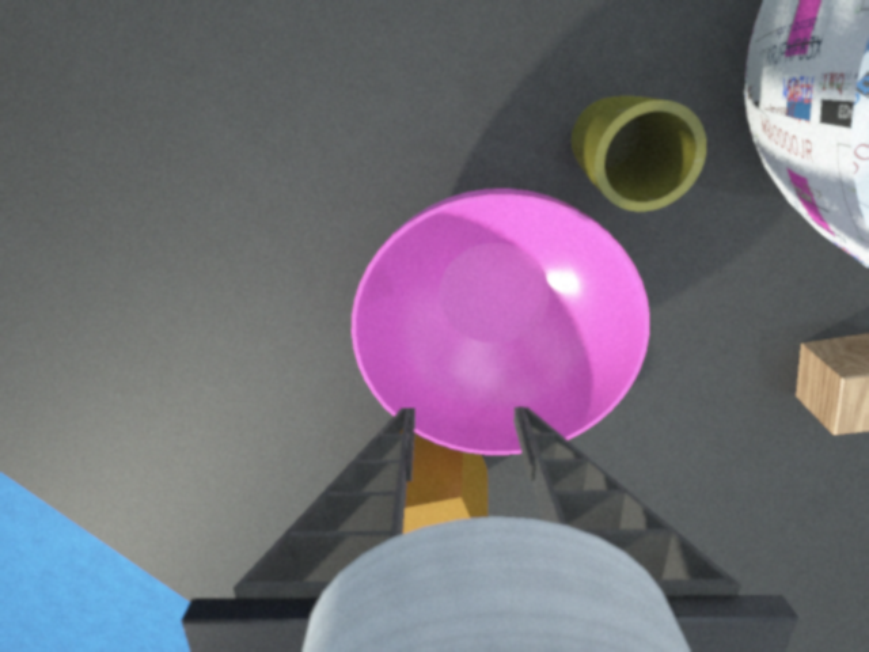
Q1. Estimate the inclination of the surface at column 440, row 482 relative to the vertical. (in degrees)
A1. 0

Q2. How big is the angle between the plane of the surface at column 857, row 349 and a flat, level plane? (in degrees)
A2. 90

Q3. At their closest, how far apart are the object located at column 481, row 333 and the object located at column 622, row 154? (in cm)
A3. 1.0

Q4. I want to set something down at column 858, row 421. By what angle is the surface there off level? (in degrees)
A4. 0

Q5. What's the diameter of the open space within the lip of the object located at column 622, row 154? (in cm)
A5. 3.0

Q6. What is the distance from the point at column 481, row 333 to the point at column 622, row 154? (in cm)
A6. 11.4

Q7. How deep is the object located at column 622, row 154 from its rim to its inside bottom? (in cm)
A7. 6.1

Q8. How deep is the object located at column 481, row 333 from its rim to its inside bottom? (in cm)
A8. 5.1

